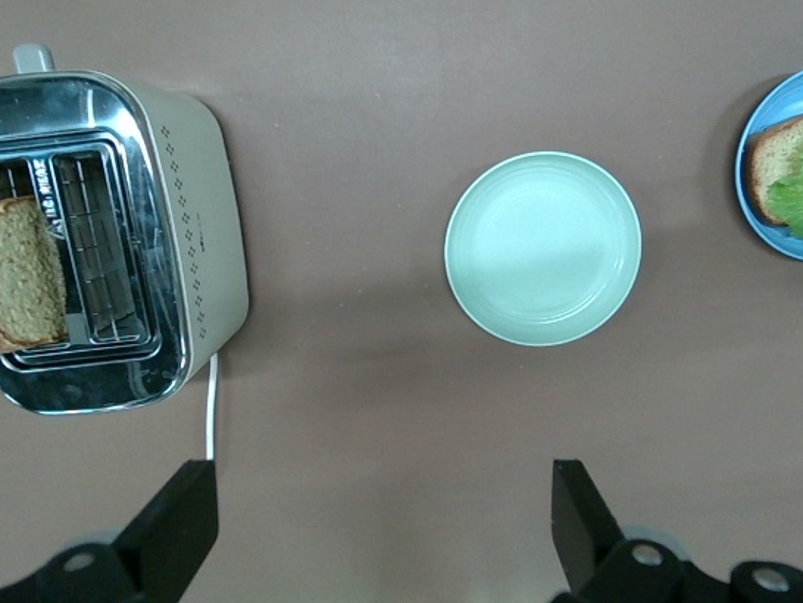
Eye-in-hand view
Operator: Suppose the image is cut down the middle and the two halves trade places. Would the toaster then sit in the right-hand half?
A. yes
B. no
Robot: A. yes
Operator: If you covered the right half of this photo with your hand, would most of the toaster still be visible?
A. no
B. yes
Robot: B. yes
